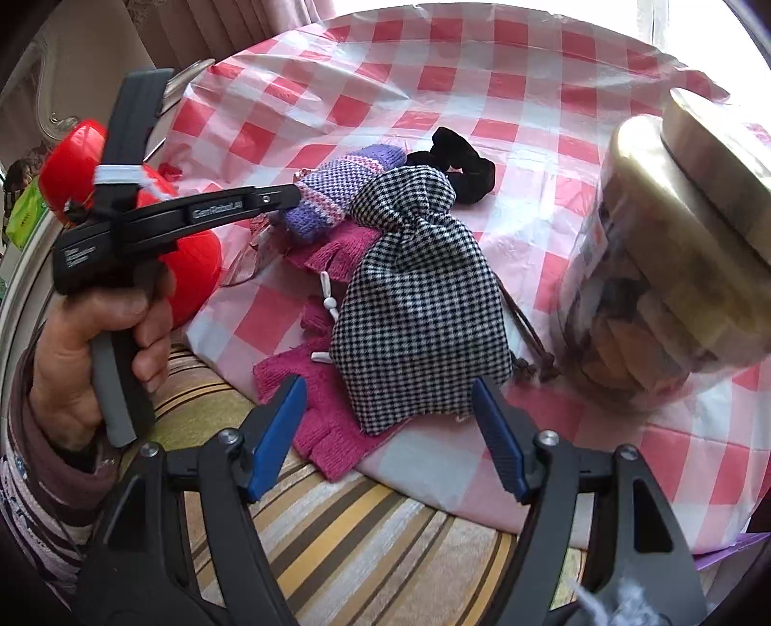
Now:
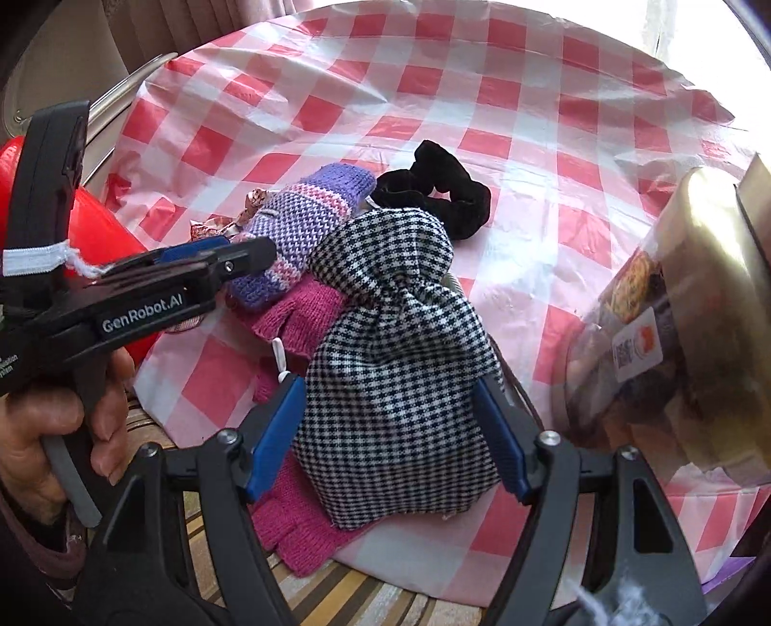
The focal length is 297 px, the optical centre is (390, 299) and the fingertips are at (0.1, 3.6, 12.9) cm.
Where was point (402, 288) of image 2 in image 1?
[417, 216]
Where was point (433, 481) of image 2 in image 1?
[446, 376]
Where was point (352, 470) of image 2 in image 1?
[379, 363]
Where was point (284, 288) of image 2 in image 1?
[330, 222]
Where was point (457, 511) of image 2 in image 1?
[468, 412]
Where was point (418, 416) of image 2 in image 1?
[432, 312]
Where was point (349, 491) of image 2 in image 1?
[376, 387]
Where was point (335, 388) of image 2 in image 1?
[369, 292]
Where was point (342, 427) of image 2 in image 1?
[373, 325]
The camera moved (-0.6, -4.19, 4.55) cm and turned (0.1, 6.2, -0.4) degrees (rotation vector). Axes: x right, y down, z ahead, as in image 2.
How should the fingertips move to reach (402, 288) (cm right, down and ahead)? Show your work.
Match in image 1: (417, 216)
Lens distortion: small
Corrected for the turn = (417, 216) rotated by (-0.1, -6.2, 0.4) degrees = (385, 217)
Shift in y = 217 - 288 = -71 px
Pixels from centre = 217 - 299 = -82 px
Depth = (focal length * move down - pixels from centre * move ahead) / shift = (297 * (-4.19) - (-82) * 4.55) / (-71) = (-1244.43 - (-373.1)) / (-71) = -871.33 / (-71) = 12.3 cm
Right of the camera = (x - centre x) * depth / focal length = (402 - 390) * 12.3 / 297 = 0.5 cm
Down from the camera = (y - centre y) * depth / focal length = (288 - 299) * 12.3 / 297 = -0.5 cm
From the fingertips = (right, down, depth) - fingertips = (0.5, -0.5, 12.3) - (0.1, 3.6, 12.9) = (0.4, -4.1, -0.6) cm
Between the fingers? no
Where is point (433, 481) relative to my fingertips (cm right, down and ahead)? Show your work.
Match in image 1: (446, 376)
Lens distortion: too large to triangulate
Depth by eye ≈ 12.0 cm
Right of the camera ≈ 2.0 cm
Down from the camera ≈ 8.6 cm
From the fingertips = (right, down, depth) - fingertips = (2.0, 8.6, 12.0) - (0.1, 3.6, 12.9) = (1.9, 5.0, -0.9) cm
Between the fingers? no
